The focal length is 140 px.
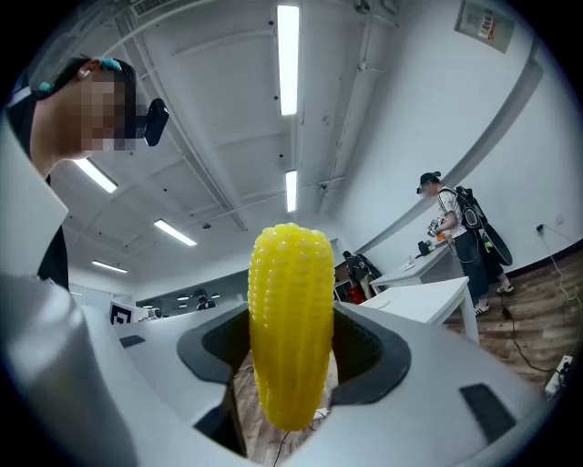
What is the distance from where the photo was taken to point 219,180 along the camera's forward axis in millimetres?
2491

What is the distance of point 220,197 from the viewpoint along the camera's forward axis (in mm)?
2892

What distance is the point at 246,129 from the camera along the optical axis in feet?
5.925

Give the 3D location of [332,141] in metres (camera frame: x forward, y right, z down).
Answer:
(2.341, 0.786, -1.794)

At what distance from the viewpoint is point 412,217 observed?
1.837 metres

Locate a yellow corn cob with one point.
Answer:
(290, 324)

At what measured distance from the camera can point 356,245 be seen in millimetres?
3693

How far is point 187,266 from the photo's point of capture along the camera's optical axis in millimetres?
3870

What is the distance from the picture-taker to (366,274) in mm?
2962

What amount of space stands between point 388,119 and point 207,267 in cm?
555.5

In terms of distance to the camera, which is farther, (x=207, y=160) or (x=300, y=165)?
(x=300, y=165)

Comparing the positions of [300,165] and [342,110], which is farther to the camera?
[300,165]

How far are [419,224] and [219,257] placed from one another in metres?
5.009

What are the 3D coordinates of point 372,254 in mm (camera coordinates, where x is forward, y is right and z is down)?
(3229, 2066, 544)

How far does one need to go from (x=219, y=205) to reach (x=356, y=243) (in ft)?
12.462

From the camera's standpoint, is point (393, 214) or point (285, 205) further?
point (285, 205)

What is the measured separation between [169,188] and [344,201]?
4.155 m

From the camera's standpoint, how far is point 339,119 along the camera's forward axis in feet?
6.100
